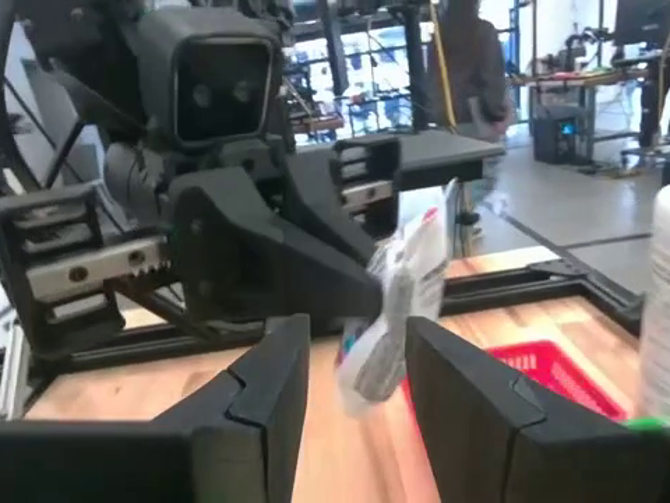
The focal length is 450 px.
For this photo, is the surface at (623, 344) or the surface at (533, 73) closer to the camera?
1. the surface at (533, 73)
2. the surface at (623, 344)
2
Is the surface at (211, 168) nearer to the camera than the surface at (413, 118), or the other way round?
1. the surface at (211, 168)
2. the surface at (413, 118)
1
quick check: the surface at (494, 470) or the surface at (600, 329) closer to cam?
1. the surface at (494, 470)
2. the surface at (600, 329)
1
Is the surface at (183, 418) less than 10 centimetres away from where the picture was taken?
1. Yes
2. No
1
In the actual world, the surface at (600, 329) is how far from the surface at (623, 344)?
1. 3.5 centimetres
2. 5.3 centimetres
1
